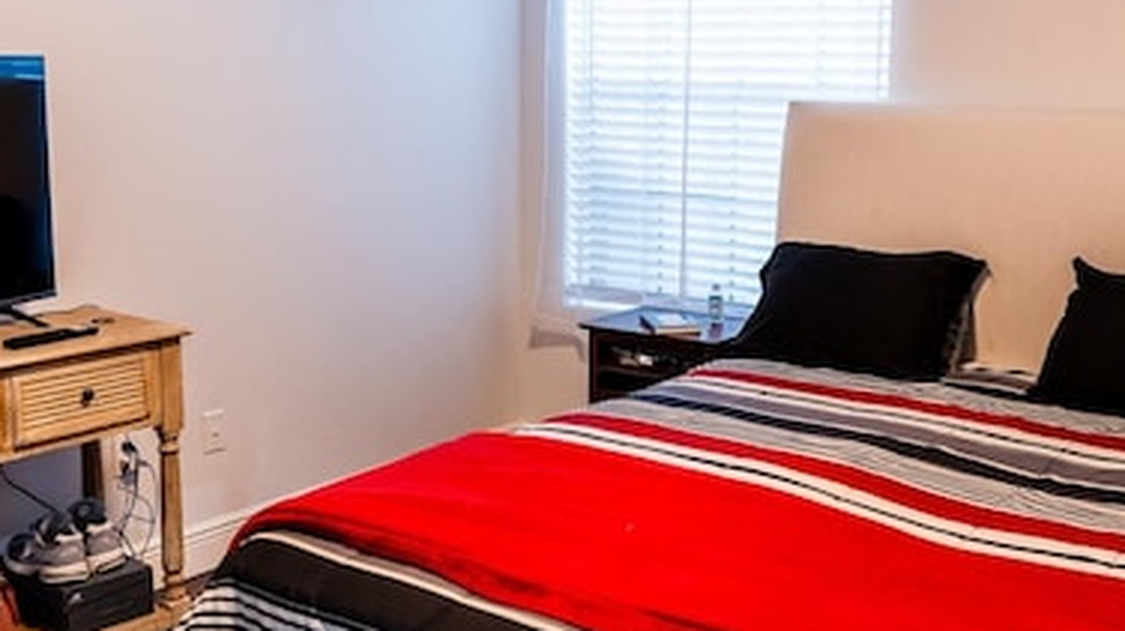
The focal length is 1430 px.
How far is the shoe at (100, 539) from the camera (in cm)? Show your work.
Edge pixels: (88, 497), (111, 570)
Physical size across the line of sight ≈ 17.6 cm
Apparent size = √((111 - 88)² + (570 - 497)²) = 77 px
Depth = focal length · physical size / apparent size = 1430 · 17.6 / 77 = 326.9 cm
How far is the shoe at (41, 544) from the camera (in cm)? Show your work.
Edge pixels: (1, 558), (90, 558)
Physical size across the line of sight ≈ 19.9 cm
Apparent size = 90 - 1 = 89 px
Depth = focal length · physical size / apparent size = 1430 · 19.9 / 89 = 319.7 cm
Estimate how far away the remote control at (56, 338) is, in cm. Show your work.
Edge pixels: (2, 346), (97, 327)
Physical size across the line of sight ≈ 20.9 cm
Apparent size = √((97 - 2)² + (346 - 327)²) = 97 px
Depth = focal length · physical size / apparent size = 1430 · 20.9 / 97 = 308.1 cm
